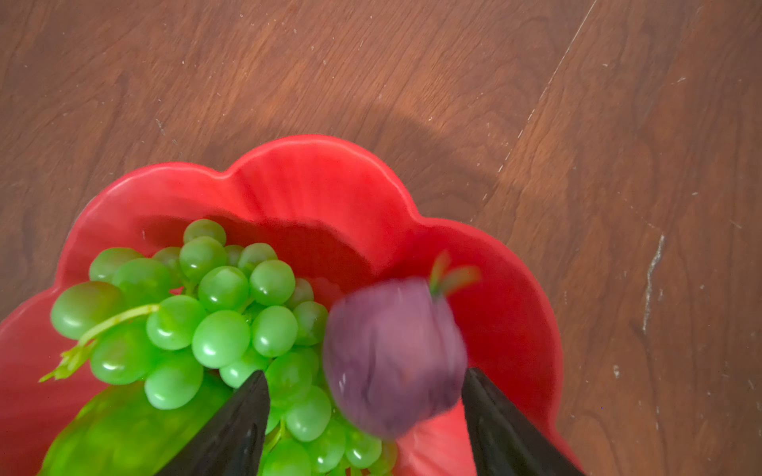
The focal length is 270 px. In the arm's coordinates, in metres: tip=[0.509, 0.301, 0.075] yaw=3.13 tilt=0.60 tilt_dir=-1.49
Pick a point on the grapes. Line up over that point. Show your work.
Grapes: at (223, 313)
Spot straight below the gripper: (364, 378)
Gap right in the image ≈ -0.054 m
Gap up in the image ≈ 0.022 m
Image right, in the arm's axes = (cos(yaw), sin(yaw)) = (cos(3.13), sin(3.13)) = (-1.000, 0.012)
Image up, in the arm's axes = (-sin(yaw), cos(yaw)) = (-0.012, -1.000)
Move = gap right · image right + gap up · image up = -0.054 · (-1.000, 0.012) + 0.022 · (-0.012, -1.000) = (0.054, -0.023) m
Goal = tip + move = (0.509, 0.301) + (0.054, -0.023) = (0.563, 0.278) m
Distance to move = √(0.054² + (-0.023)²) = 0.059 m
Already lined up (within 0.02 m)? 0.059 ≥ 0.02, so no
